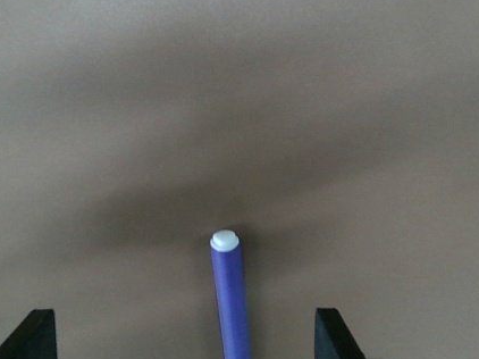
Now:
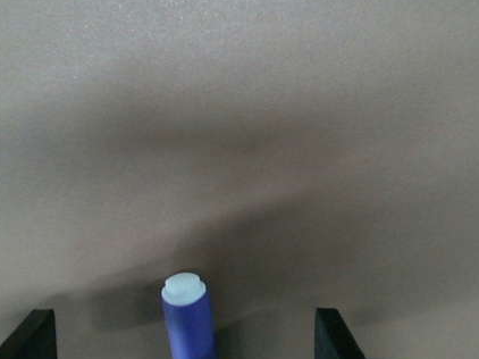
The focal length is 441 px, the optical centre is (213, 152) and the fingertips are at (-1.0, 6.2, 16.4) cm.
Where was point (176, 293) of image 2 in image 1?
[220, 244]
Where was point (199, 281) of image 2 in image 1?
[234, 236]
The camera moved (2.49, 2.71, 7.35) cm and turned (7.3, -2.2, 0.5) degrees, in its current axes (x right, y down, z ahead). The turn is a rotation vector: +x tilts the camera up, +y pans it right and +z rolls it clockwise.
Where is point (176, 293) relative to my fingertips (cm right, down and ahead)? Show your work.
Same point in image 1: (220, 244)
Lens distortion: small
Corrected for the turn = (220, 244) rotated by (-7.3, 2.2, -0.5) degrees = (239, 305)
Parallax in x = 239 − 176 = 63 px
Pixels from centre = 239 − 213 = 26 px
Depth = (focal length × move right − pixels from centre × move ahead) / parallax = (441 × 2.49 − 26 × 7.35) / 63 = (1098.09 − 191.1) / 63 = 906.99 / 63 = 14.4 cm
Right of the camera = (x − centre x) × depth / focal length = (176 − 213) × 14.4 / 441 = -1.2 cm
Down from the camera = (y − centre y) × depth / focal length = (293 − 152) × 14.4 / 441 = 4.6 cm
Offset = (right, down, depth) − fingertips = (-1.2, 4.6, 14.4) − (-1.0, 6.2, 16.4) = (-0.2, -1.6, -2.0) cm
Between the fingers? maybe
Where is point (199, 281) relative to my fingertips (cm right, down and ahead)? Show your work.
Same point in image 1: (234, 236)
Lens distortion: small
Corrected for the turn = (234, 236) rotated by (-7.3, 2.2, -0.5) degrees = (253, 296)
Parallax in x = 253 − 199 = 54 px
Pixels from centre = 253 − 213 = 40 px
Depth = (focal length × move right − pixels from centre × move ahead) / parallax = (441 × 2.49 − 40 × 7.35) / 54 = (1098.09 − 294) / 54 = 804.09 / 54 = 14.9 cm
Right of the camera = (x − centre x) × depth / focal length = (199 − 213) × 14.9 / 441 = -0.5 cm
Down from the camera = (y − centre y) × depth / focal length = (281 − 152) × 14.9 / 441 = 4.4 cm
Offset = (right, down, depth) − fingertips = (-0.5, 4.4, 14.9) − (-1.0, 6.2, 16.4) = (0.5, -1.8, -1.5) cm
Between the fingers? no
